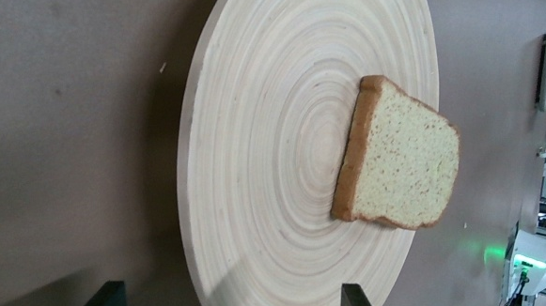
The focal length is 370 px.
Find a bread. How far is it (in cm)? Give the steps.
Pixel: (397, 175)
Opposite edges: (386, 223), (415, 100)
Size in the image = √((415 - 386)² + (223 - 100)²) = 126 px
Real size ≈ 10.5 cm
Distance = focal length × real size / size in the image = 370 × 10.5 / 126 = 30.8 cm
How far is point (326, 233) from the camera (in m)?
0.282
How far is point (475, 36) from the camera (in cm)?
56.8
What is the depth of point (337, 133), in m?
0.280
